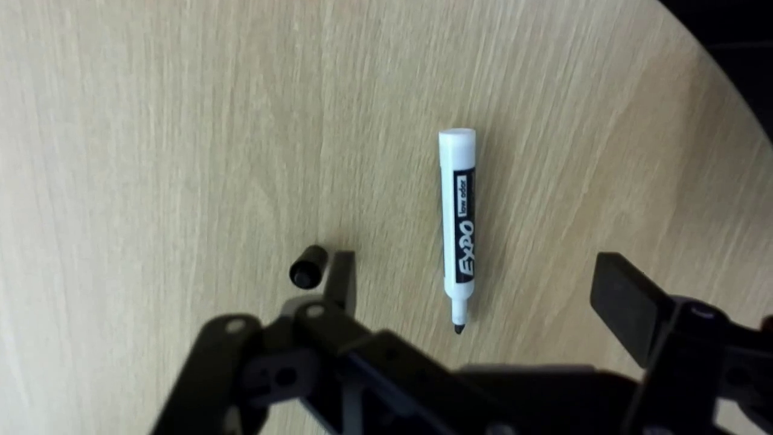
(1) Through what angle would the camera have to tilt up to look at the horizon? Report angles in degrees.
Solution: 69
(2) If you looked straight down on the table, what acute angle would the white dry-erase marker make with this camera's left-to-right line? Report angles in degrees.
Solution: 86
